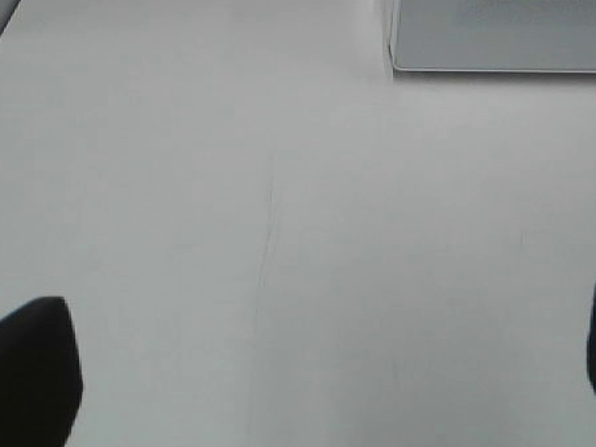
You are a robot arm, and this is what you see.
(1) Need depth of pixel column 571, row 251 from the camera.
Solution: Around 41.7 centimetres
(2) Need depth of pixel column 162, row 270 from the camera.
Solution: Around 42.5 centimetres
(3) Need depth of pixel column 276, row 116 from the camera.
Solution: Around 50.1 centimetres
